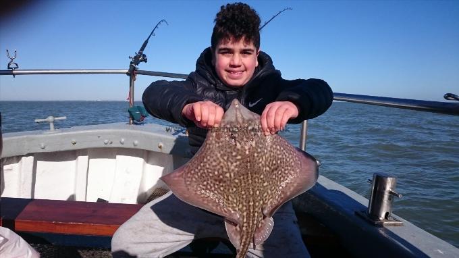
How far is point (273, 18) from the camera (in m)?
3.012
